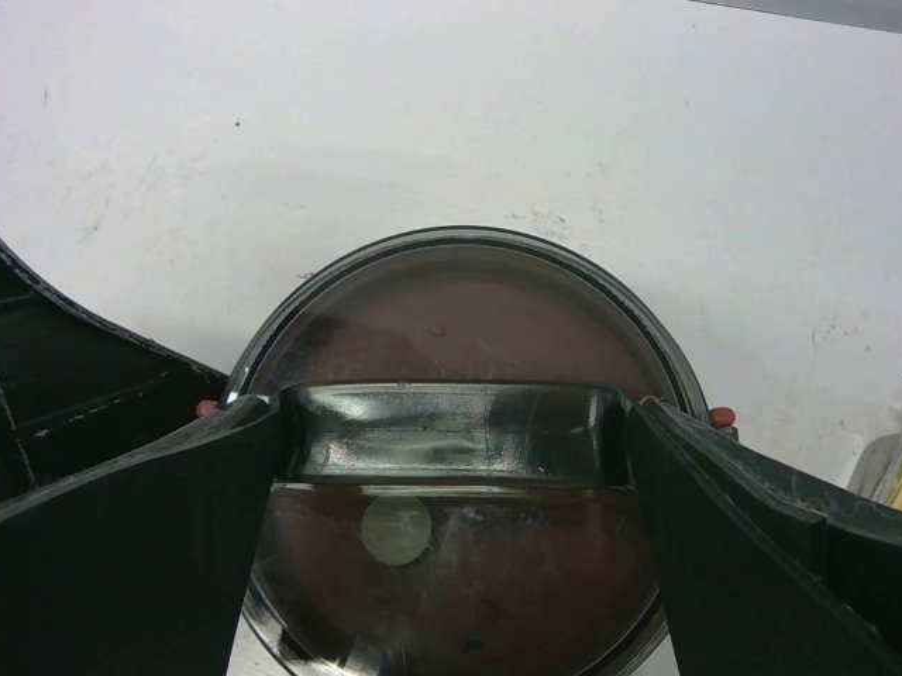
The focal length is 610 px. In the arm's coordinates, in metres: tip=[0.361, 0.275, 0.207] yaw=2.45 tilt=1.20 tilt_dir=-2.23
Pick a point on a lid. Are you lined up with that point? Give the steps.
Lid: at (454, 559)
Where the gripper would land, going straight down: (452, 412)
Error right in the image ≈ -0.003 m
Error up in the image ≈ -0.035 m
Image right, in the arm's axes = (cos(yaw), sin(yaw)) = (cos(2.45), sin(2.45)) = (-0.770, 0.638)
Image up, in the arm's axes = (-sin(yaw), cos(yaw)) = (-0.638, -0.770)
Move = error right × image right + error up × image up = -0.003 × (-0.770, 0.638) + (-0.035) × (-0.638, -0.770) = (0.025, 0.025) m
Target = tip + move = (0.361, 0.275) + (0.025, 0.025) = (0.386, 0.300) m
Length of the move = √(0.025² + 0.025²) = 0.035 m
Lined up (within 0.02 m)? 0.035 ≥ 0.02, so no
